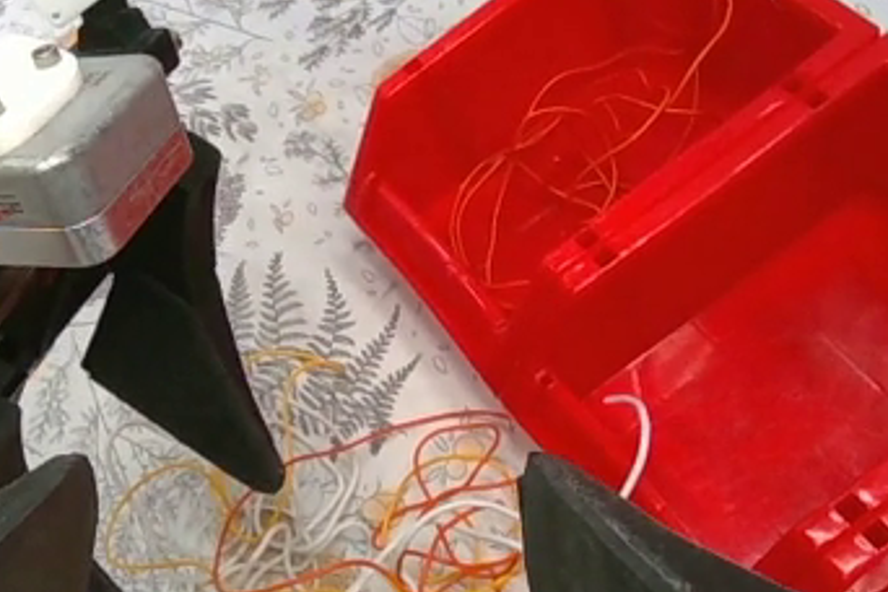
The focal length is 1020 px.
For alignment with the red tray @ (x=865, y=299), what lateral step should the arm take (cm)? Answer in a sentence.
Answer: Compared with the fingertips, the red tray sits off to the side by 21.0 centimeters to the right.
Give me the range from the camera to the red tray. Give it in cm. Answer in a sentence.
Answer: Along the camera's viewing axis, the red tray is 38.5 centimeters out.
